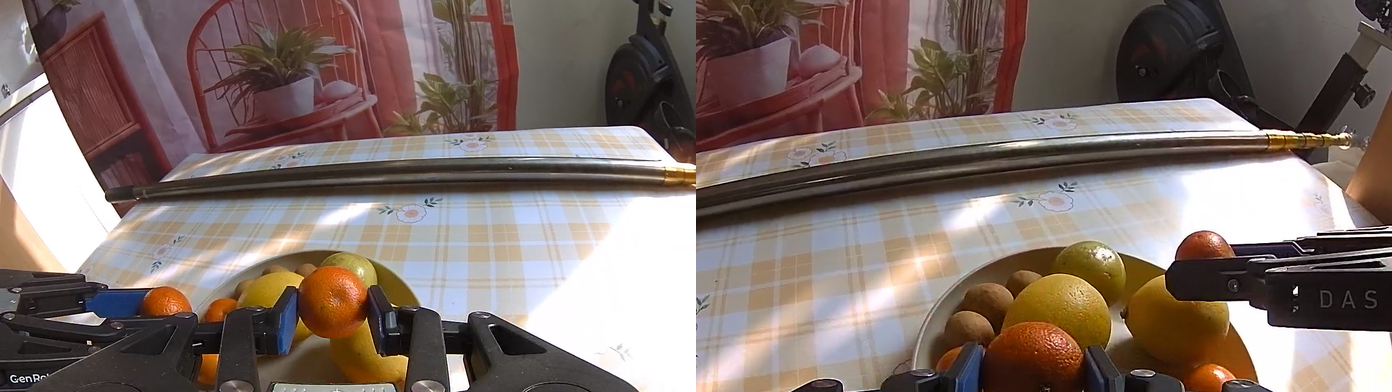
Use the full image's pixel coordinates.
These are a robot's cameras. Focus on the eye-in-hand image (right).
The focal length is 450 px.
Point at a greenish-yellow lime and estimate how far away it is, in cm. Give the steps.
Pixel: (1090, 264)
Edge pixels: (1062, 249), (1125, 284)
Span in pixels = √((1125 - 1062)² + (284 - 249)²) = 72 px
Real span ≈ 4.5 cm
Distance from the camera = focal length · real span / span in pixels = 450 · 4.5 / 72 = 28.1 cm
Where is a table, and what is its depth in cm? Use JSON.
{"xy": [769, 285], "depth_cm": 28.0}
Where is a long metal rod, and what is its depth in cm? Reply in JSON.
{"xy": [918, 161], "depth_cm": 37.4}
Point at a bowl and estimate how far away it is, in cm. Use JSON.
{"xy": [942, 314], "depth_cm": 25.3}
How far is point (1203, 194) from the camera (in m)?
0.436
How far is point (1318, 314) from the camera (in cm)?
12.4
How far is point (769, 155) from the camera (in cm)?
41.0
